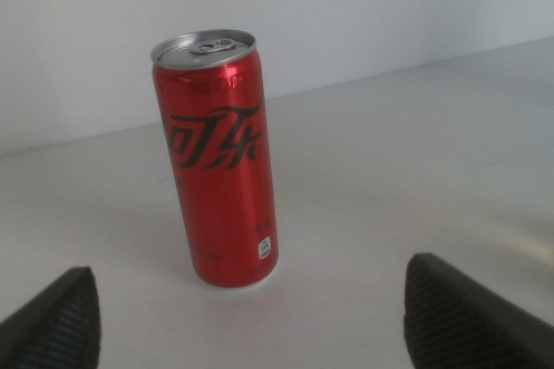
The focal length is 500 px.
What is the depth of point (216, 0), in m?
0.496
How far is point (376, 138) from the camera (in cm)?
46.1
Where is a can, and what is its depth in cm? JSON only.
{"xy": [222, 168], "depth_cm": 25.8}
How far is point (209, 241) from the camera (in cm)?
29.0
